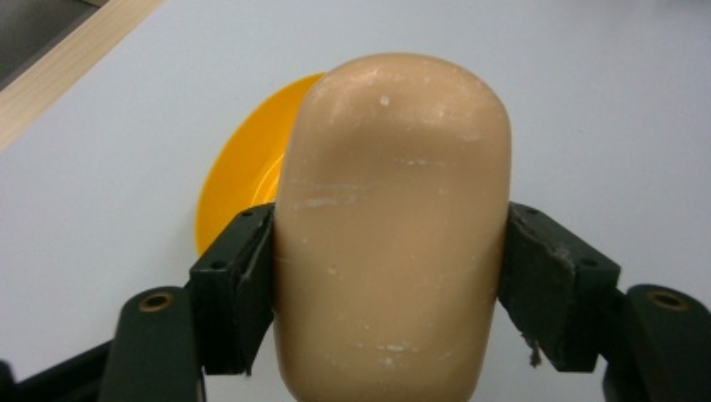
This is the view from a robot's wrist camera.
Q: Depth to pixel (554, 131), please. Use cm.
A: Approximately 24.0 cm.
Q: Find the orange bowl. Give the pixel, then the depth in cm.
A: (243, 176), 19.3 cm
